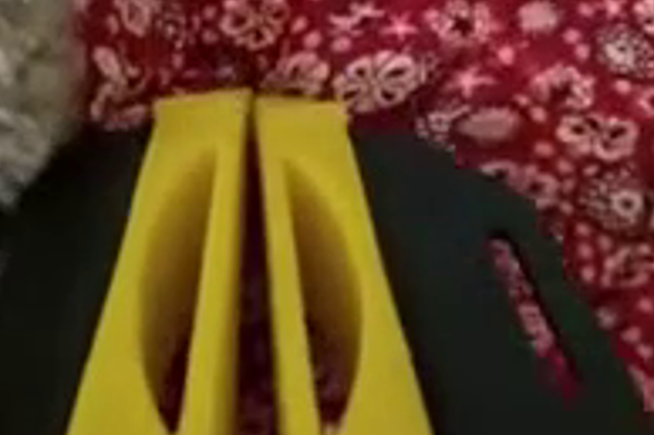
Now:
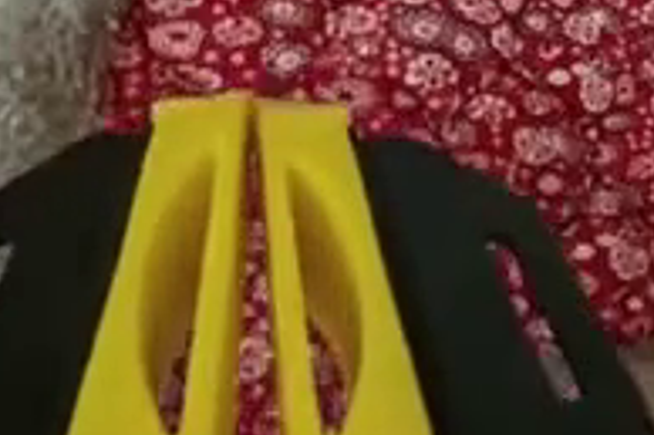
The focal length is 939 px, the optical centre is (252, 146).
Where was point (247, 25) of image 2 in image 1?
out of view
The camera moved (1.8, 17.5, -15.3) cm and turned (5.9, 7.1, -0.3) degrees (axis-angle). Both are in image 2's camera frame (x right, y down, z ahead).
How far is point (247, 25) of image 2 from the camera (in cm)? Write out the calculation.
Same point in image 1: out of view, so can't triangulate
Estimated depth ≈ 27.8 cm
